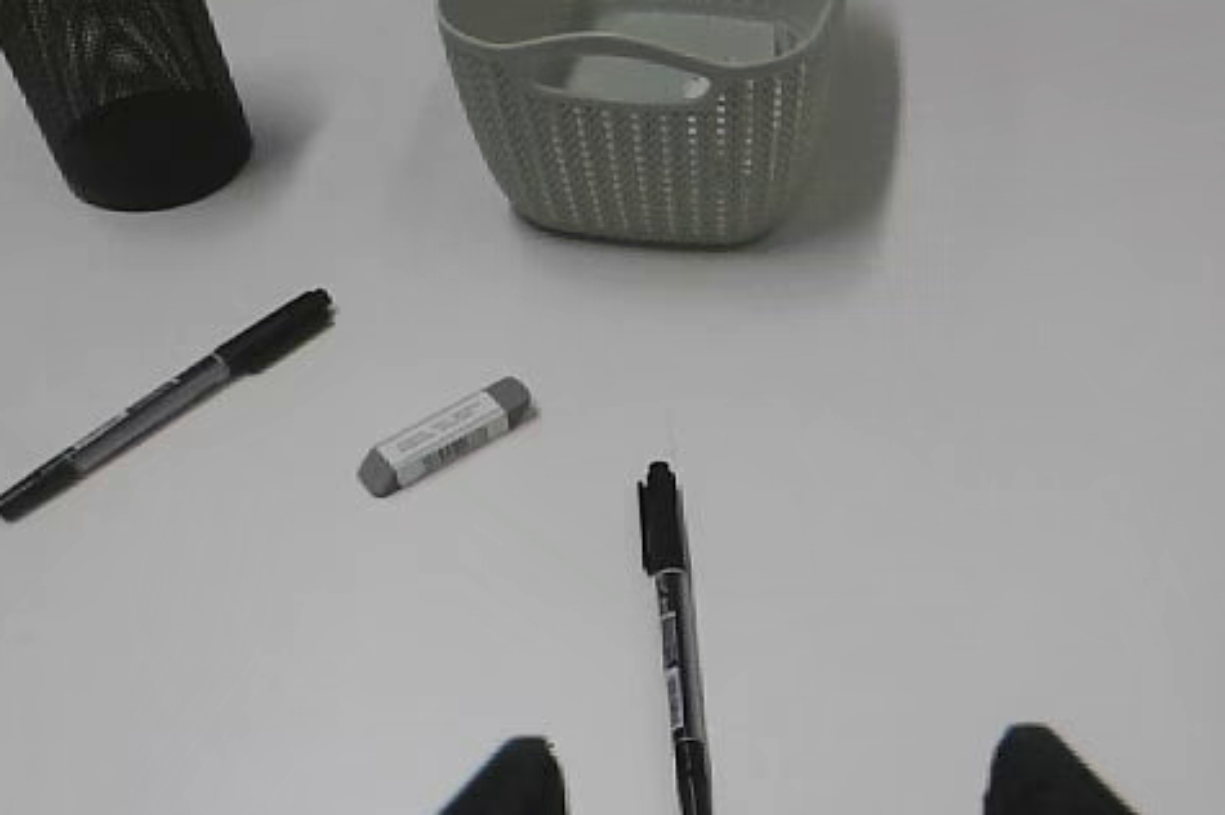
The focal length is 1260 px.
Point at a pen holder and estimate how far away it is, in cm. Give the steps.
Position in the image: (119, 101)
Opposite edges: (35, 116), (220, 51)
Apparent span = sqrt((220 - 35)^2 + (116 - 51)^2) = 196 px
Actual span ≈ 7.5 cm
Depth = focal length * actual span / apparent span = 1260 * 7.5 / 196 = 48.2 cm
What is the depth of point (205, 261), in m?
0.51
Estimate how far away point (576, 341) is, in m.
0.49
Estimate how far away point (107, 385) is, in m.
0.47
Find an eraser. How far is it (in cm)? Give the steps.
Position in the image: (447, 434)
Opposite edges: (361, 483), (530, 390)
Apparent span = sqrt((530 - 361)^2 + (483 - 390)^2) = 193 px
Actual span ≈ 6.8 cm
Depth = focal length * actual span / apparent span = 1260 * 6.8 / 193 = 44.4 cm
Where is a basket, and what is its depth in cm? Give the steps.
Position in the image: (640, 150)
Opposite edges: (470, 122), (823, 122)
Apparent span = 823 - 470 = 353 px
Actual span ≈ 13.6 cm
Depth = focal length * actual span / apparent span = 1260 * 13.6 / 353 = 48.5 cm
